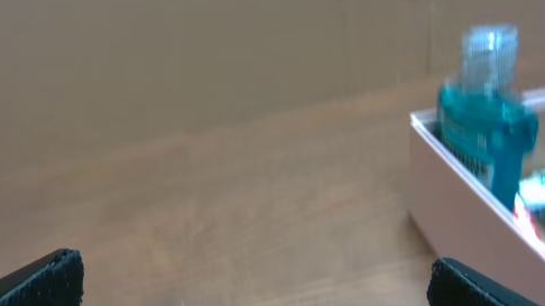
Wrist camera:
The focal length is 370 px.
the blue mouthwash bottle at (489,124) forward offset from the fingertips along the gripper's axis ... 147 mm
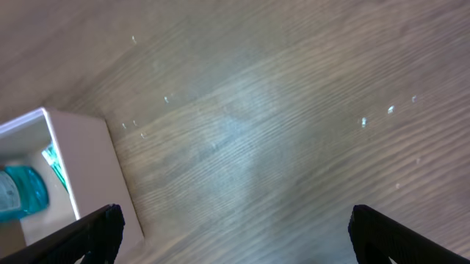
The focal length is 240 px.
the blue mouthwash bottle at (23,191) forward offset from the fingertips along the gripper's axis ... 193 mm
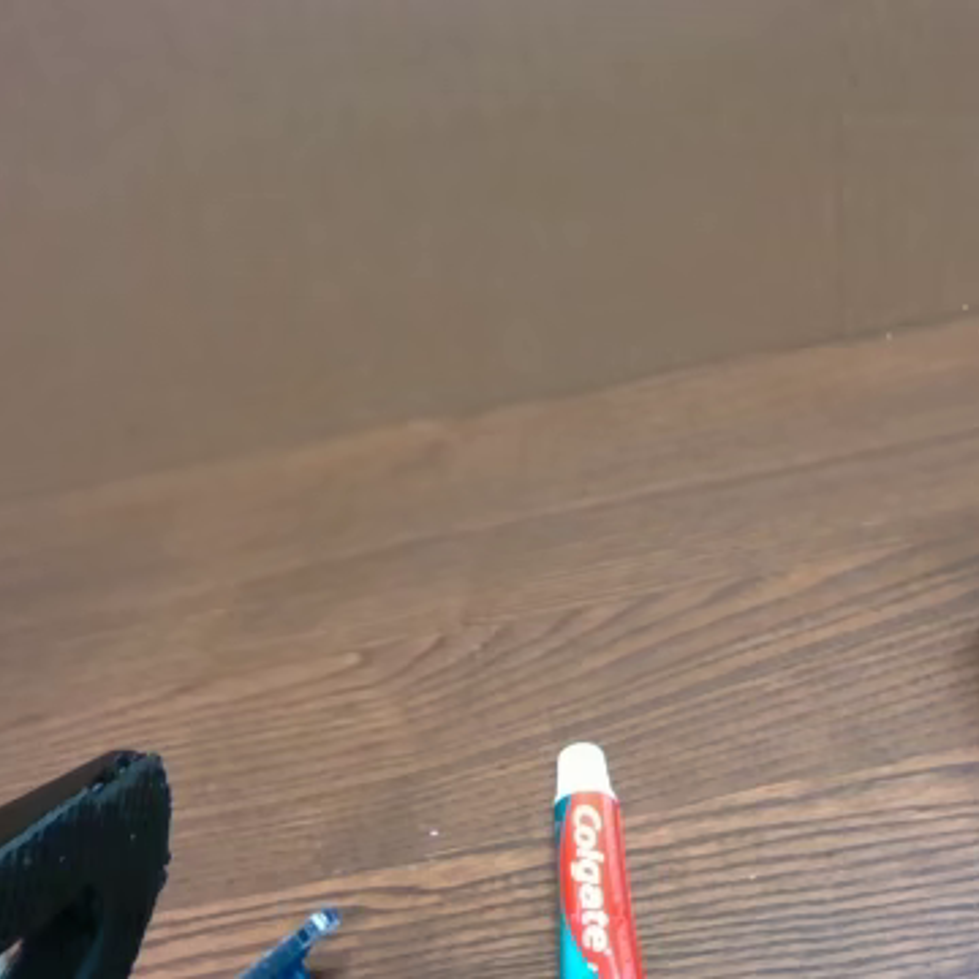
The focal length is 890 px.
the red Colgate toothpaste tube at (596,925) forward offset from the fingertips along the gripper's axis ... 97 mm
